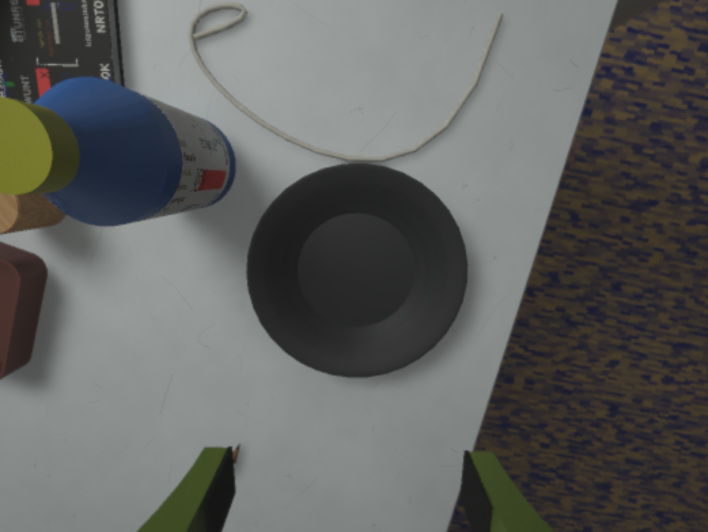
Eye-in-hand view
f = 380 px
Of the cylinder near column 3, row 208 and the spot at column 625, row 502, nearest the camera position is the cylinder near column 3, row 208.
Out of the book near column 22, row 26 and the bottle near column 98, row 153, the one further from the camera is the book.
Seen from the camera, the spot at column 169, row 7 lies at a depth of 24.2 cm.
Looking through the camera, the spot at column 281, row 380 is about 30.3 cm away.
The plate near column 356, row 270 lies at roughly 27.9 cm from the camera.
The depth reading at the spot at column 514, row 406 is 112.8 cm.
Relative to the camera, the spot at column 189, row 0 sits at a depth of 24.1 cm.
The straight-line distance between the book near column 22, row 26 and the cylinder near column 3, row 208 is 11.5 cm.
